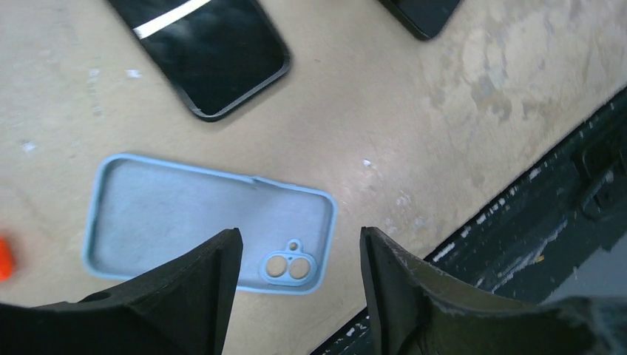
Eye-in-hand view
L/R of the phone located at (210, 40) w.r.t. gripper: left
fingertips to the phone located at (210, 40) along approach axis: 4.4 inches
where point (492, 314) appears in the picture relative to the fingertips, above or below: below
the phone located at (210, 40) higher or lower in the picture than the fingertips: higher
